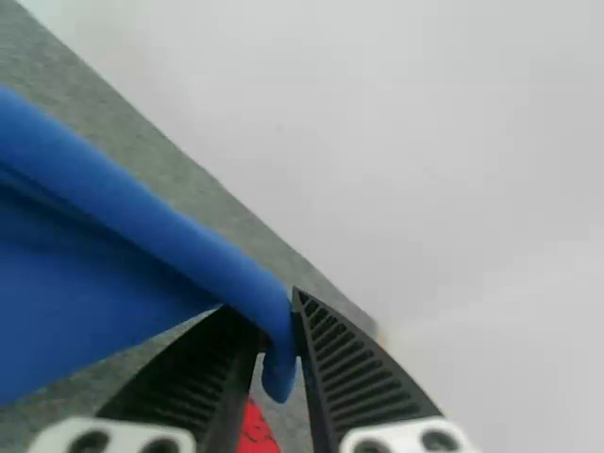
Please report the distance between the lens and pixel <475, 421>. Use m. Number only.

0.590

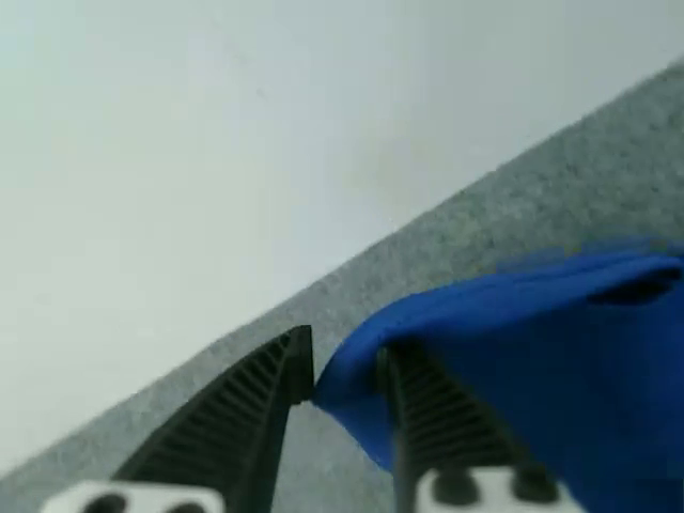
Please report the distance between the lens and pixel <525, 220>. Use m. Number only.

0.289

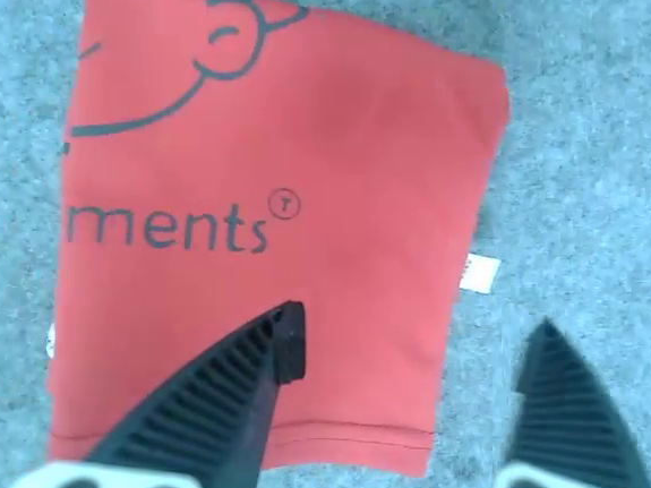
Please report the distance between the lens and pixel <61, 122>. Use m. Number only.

0.188

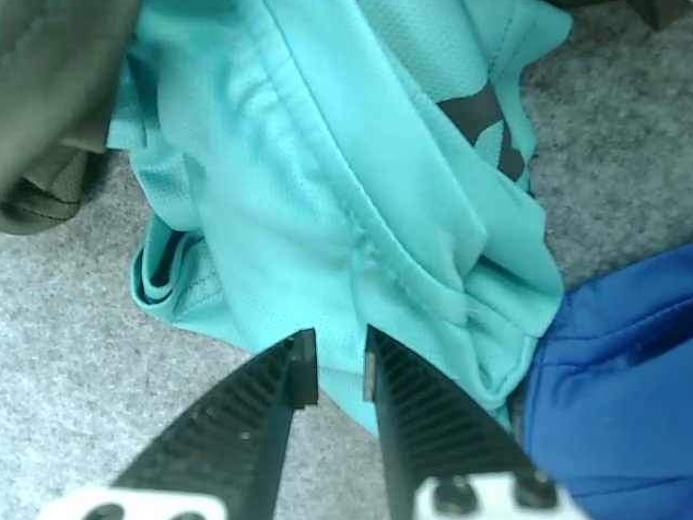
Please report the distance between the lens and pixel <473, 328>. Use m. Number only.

0.130

